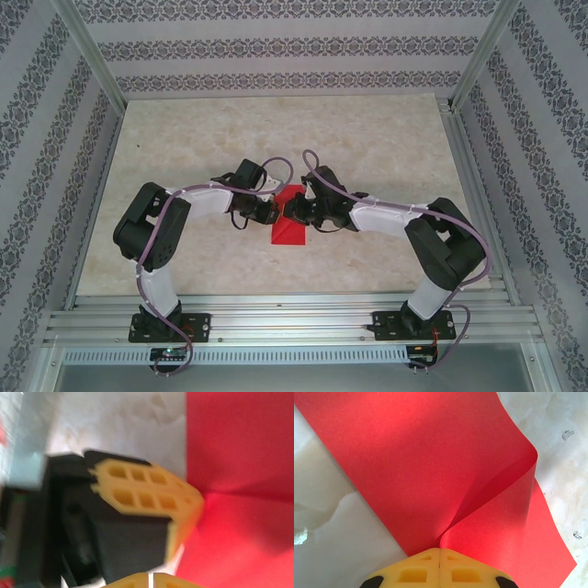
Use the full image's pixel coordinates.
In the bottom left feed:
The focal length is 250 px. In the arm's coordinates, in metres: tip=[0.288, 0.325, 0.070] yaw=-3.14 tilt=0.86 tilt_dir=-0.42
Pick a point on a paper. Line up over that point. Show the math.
Paper: at (269, 433)
Where the gripper would land: (229, 546)
Error right in the picture ≈ 0.016 m
Error up in the picture ≈ 0.060 m
Picture right, in the arm's axes = (cos(yaw), sin(yaw)) = (cos(-3.14), sin(-3.14)) = (-1.000, -0.002)
Picture up, in the arm's axes = (-sin(yaw), cos(yaw)) = (0.002, -1.000)
Move = error right * picture right + error up * picture up = 0.016 * (-1.000, -0.002) + 0.060 * (0.002, -1.000) = (-0.016, -0.060) m
Goal = tip + move = (0.288, 0.325) + (-0.016, -0.060) = (0.272, 0.265) m
Length of the move = sqrt((-0.016)^2 + (-0.060)^2) = 0.062 m
Lined up already (within 0.02 m)? 0.062 >= 0.02, so no
